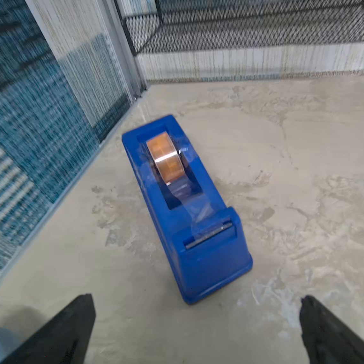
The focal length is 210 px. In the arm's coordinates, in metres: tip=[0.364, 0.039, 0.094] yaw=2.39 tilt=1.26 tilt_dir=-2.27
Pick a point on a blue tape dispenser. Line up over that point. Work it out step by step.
Blue tape dispenser: at (189, 215)
Where the gripper would land: (212, 348)
Offset right in the image ~ -0.008 m
Offset up in the image ~ 0.069 m
Image right, in the arm's axes = (cos(yaw), sin(yaw)) = (cos(2.39), sin(2.39)) = (-0.731, 0.683)
Image up, in the arm's axes = (-sin(yaw), cos(yaw)) = (-0.683, -0.731)
Move = offset right * image right + offset up * image up = -0.008 * (-0.731, 0.683) + 0.069 * (-0.683, -0.731) = (-0.041, -0.056) m
Target = tip + move = (0.364, 0.039) + (-0.041, -0.056) = (0.323, -0.017) m
Distance to move = sqrt((-0.041)**2 + (-0.056)**2) = 0.069 m
Already lined up (within 0.02 m)? 0.069 >= 0.02, so no
